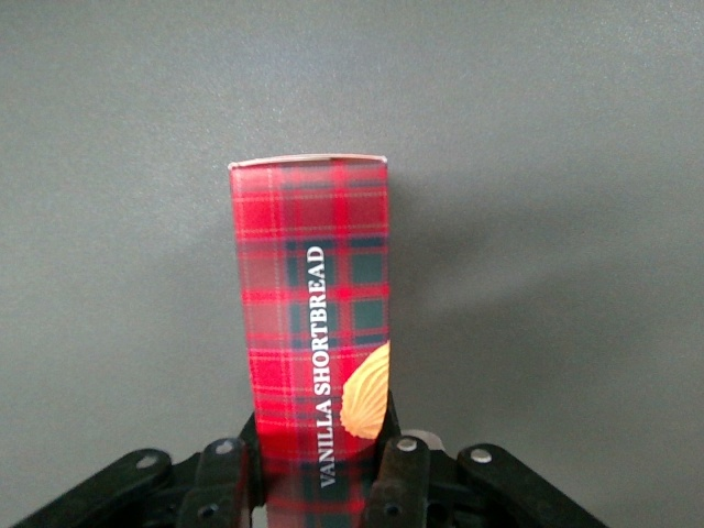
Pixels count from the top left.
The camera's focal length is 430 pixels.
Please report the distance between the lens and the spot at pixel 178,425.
22.8 centimetres
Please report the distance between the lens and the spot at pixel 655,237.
20.8 centimetres
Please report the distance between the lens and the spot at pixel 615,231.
20.8 centimetres
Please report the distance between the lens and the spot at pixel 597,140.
20.0 centimetres
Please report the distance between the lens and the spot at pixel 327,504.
12.4 centimetres
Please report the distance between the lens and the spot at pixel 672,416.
22.6 centimetres
